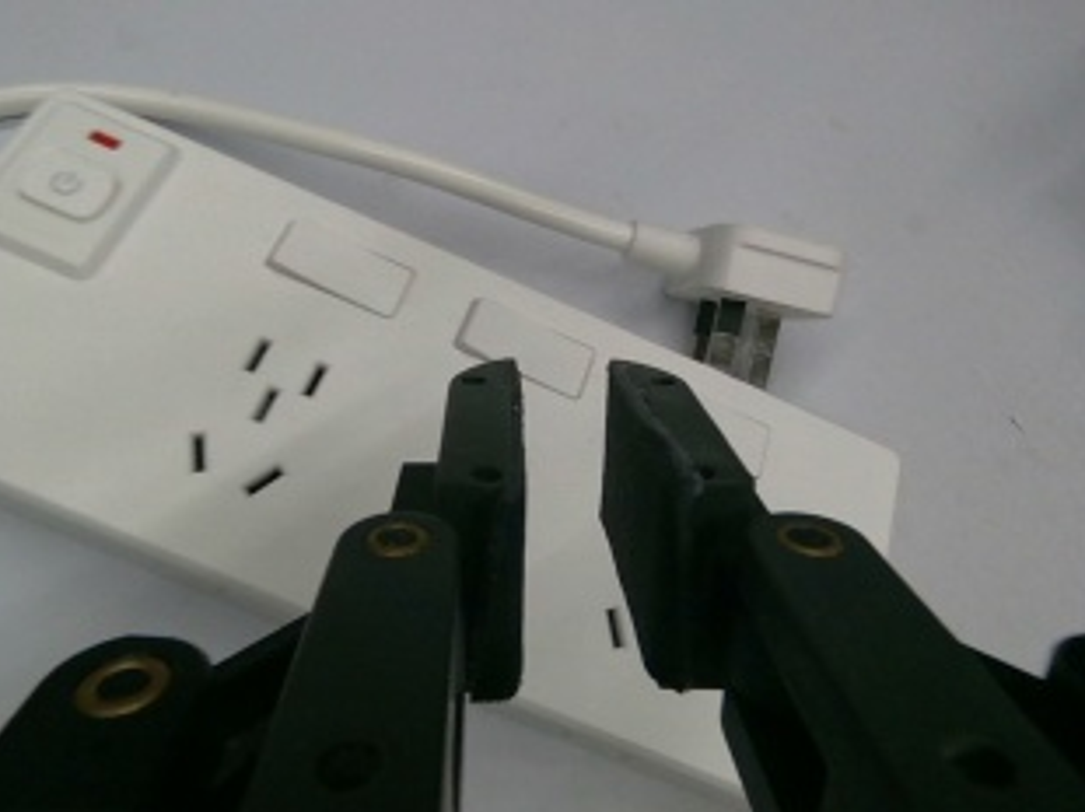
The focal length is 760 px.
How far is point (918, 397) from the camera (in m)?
0.217
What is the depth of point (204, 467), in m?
0.147
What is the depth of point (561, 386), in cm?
16.8
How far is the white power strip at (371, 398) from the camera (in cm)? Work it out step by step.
Physical size ≈ 8.5 cm
Endpoints: (280, 613), (436, 249)
Apparent size = sqrt((436 - 280)^2 + (613 - 249)^2) = 396 px
Depth = focal length * physical size / apparent size = 760 * 8.5 / 396 = 16.3 cm
